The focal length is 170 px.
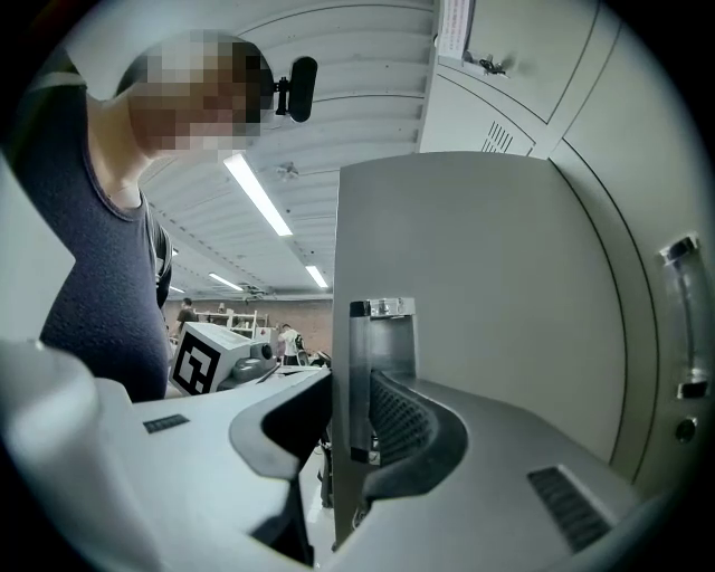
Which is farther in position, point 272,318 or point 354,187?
point 272,318

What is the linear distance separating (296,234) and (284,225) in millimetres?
789

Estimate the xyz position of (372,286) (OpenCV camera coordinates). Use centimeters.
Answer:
(1.2, -0.1, 11.2)

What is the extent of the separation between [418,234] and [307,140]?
72.97 inches

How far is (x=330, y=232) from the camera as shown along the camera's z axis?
2650mm

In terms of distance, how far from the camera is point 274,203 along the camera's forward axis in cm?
158.3

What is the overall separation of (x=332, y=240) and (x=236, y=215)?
1.597 m

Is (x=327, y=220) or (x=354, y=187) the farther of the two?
(x=327, y=220)

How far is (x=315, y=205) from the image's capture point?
2074mm

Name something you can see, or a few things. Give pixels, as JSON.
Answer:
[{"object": "door", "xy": [469, 302]}]

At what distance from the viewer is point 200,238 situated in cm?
250.9

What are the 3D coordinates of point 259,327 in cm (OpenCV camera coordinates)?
(-276.6, 116.1, 448.3)

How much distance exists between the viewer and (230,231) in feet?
8.084

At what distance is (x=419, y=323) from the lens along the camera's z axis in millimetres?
96

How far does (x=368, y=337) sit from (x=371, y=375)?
2.4cm

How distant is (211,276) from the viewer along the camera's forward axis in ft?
12.263

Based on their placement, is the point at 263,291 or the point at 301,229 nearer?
the point at 301,229

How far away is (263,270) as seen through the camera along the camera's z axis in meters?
3.880
